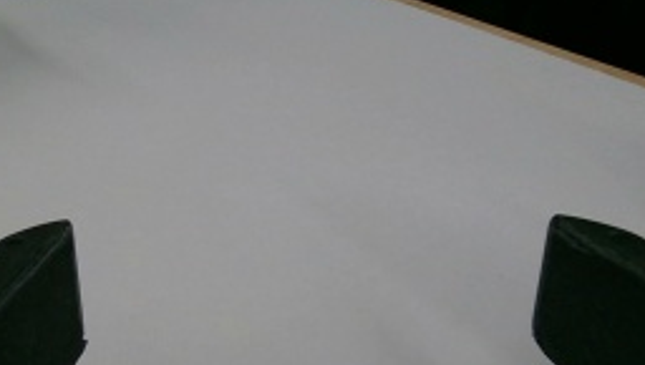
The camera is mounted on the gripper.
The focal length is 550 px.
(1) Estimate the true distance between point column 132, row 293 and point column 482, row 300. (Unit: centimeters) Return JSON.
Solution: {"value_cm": 13.8}
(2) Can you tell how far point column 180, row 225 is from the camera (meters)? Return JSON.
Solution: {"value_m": 0.242}
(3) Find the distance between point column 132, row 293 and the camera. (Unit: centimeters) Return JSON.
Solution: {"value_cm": 20.6}
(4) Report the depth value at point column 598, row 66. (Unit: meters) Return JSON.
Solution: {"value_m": 0.451}
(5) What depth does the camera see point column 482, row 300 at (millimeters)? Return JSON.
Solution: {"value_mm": 223}
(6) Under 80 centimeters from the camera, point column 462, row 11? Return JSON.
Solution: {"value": false}
